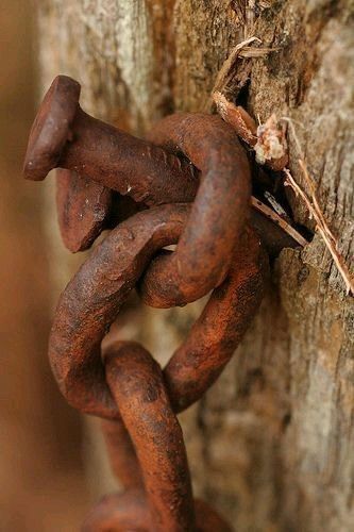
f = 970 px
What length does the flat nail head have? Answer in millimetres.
26 mm
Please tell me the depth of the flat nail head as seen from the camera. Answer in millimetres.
231 mm
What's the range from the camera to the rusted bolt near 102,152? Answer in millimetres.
243 mm
